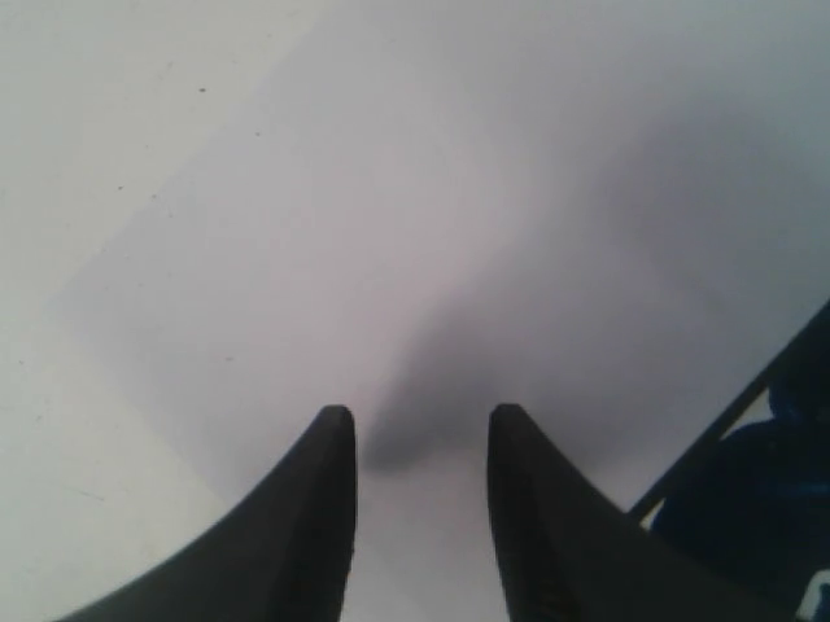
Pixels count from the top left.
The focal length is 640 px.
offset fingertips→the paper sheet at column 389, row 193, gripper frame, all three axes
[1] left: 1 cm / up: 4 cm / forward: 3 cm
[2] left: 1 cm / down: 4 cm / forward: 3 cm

1

